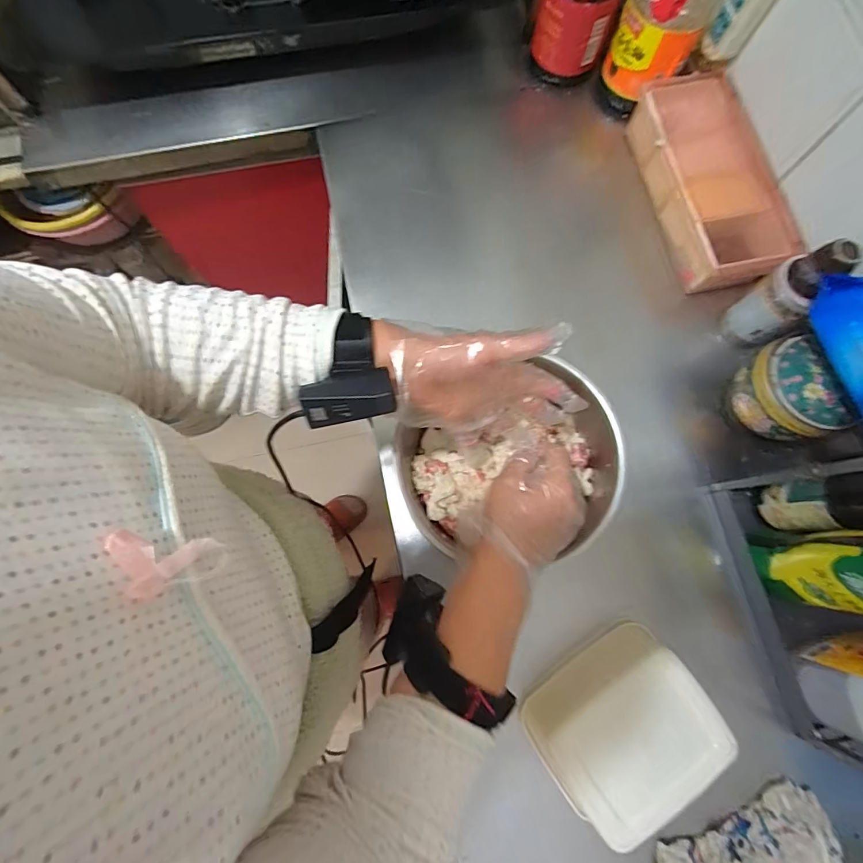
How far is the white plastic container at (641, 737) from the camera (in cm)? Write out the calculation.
Edges: (565, 660), (682, 812)
True span ≈ 20.9 cm
Span in pixels = √((682 - 565)² + (812 - 660)²) = 192 px
Focal length ≈ 440 px
Distance = focal length · true span / span in pixels = 440 · 20.9 / 192 = 47.9 cm
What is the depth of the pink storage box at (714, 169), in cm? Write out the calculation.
Edges: (675, 77), (752, 282)
True span ≈ 31.7 cm
Span in pixels = √((752 - 675)² + (282 - 77)²) = 219 px
Distance = focal length · true span / span in pixels = 440 · 31.7 / 219 = 63.7 cm
